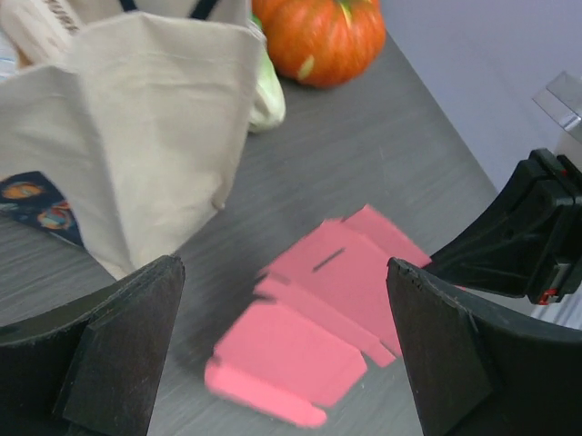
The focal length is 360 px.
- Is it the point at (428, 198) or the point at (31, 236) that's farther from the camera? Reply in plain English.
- The point at (428, 198) is further.
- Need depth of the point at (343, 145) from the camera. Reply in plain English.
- Around 58.5 cm.
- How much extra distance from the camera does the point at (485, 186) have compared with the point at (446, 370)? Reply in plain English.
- 62.3 cm.
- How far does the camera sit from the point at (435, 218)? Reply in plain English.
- Its depth is about 61.9 cm.
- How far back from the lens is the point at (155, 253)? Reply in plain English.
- Its depth is about 38.7 cm.
